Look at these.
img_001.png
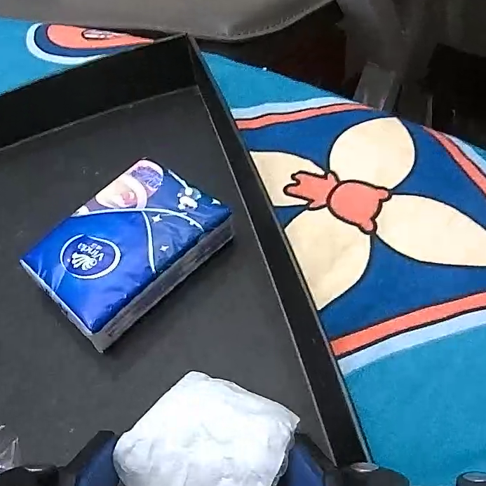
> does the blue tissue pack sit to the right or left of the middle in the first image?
Left.
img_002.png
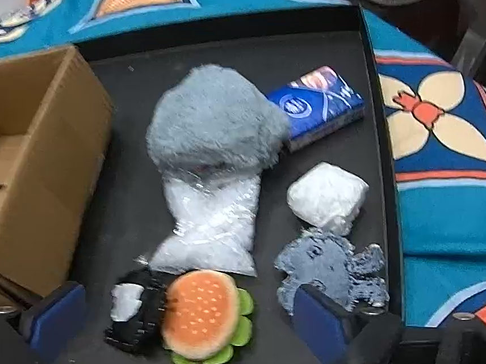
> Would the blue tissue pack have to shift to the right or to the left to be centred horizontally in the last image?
Left.
